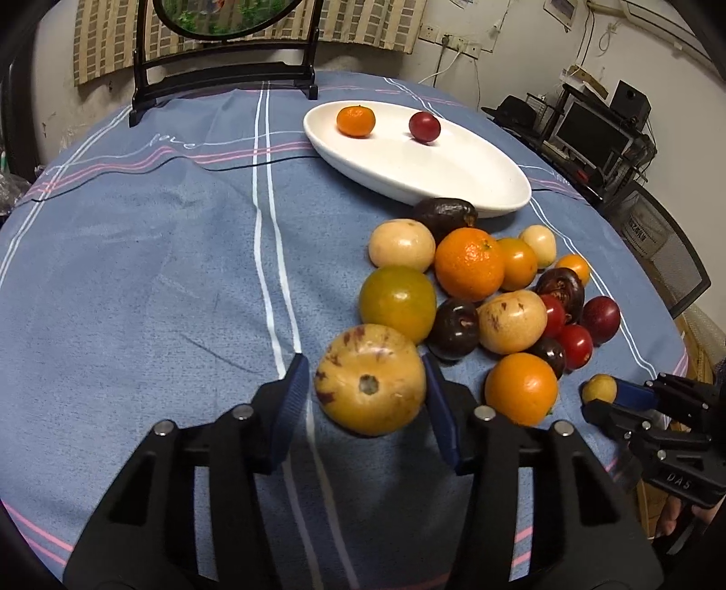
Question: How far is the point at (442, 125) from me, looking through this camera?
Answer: Looks like 0.34 meters.

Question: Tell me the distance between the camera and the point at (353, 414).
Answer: Around 0.10 meters.

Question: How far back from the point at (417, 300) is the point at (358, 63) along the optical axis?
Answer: It's 0.77 meters deeper.

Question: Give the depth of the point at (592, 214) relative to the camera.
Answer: Close to 0.34 meters.

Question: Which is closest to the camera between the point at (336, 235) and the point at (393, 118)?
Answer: Pretty sure it's the point at (336, 235).

